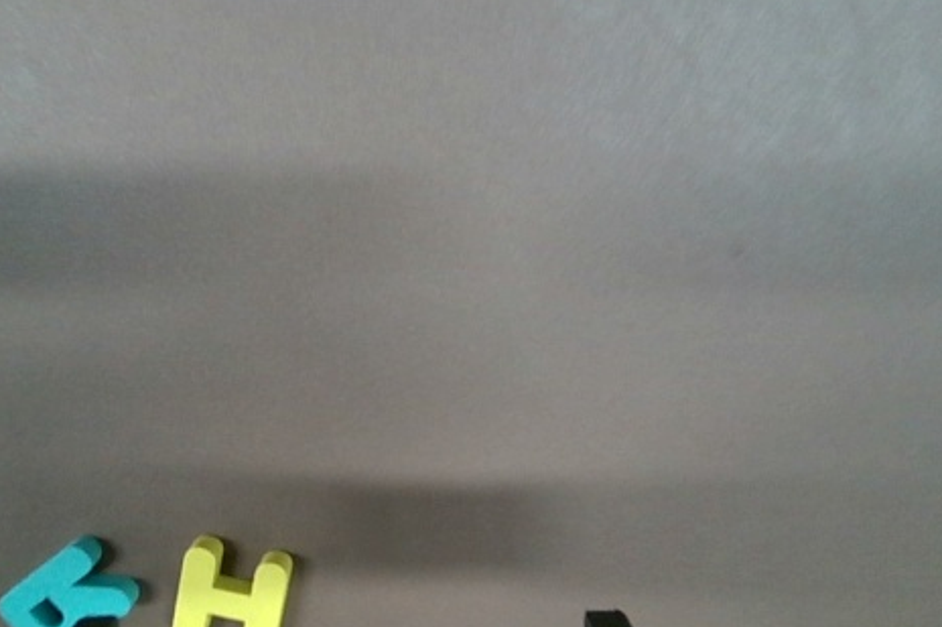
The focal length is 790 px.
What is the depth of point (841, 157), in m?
0.20
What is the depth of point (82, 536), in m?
0.23
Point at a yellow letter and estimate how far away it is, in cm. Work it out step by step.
Location: (210, 593)
Edges: (180, 586), (283, 609)
Apparent size = sqrt((283 - 180)^2 + (609 - 586)^2) = 106 px
Real size: about 3.0 cm
Distance from the camera = focal length * real size / apparent size = 790 * 3.0 / 106 = 22.4 cm
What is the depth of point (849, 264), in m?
0.20
